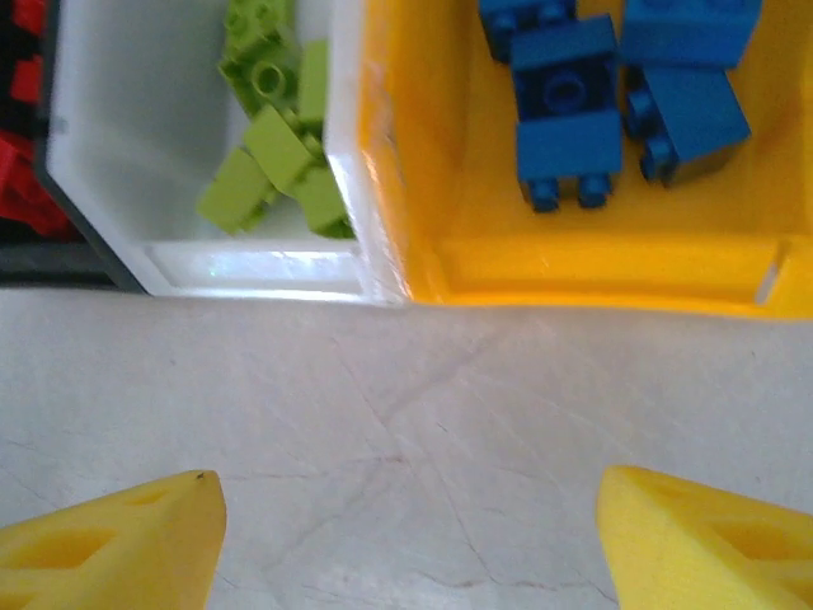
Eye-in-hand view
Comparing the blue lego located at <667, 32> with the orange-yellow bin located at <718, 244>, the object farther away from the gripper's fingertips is the blue lego.
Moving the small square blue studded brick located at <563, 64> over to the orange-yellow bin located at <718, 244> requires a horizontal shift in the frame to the right.
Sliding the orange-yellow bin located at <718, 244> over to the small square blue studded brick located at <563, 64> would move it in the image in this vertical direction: up.
